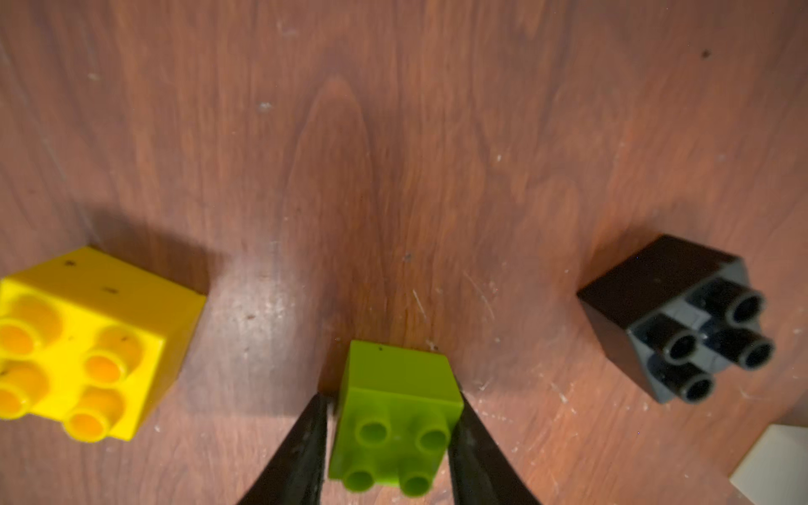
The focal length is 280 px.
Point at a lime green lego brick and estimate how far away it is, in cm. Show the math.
Pixel: (400, 393)
Edges: (337, 412), (451, 432)
Size in pixels = sqrt((451 - 337)^2 + (432 - 412)^2) = 116 px
Real size: about 3.1 cm
Depth = focal length * real size / size in pixels = 280 * 3.1 / 116 = 7.5 cm
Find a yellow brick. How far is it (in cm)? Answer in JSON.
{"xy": [99, 323], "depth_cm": 6.4}
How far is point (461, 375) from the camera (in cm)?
9.8
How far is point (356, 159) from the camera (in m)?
0.073
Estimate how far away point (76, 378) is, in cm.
6.7
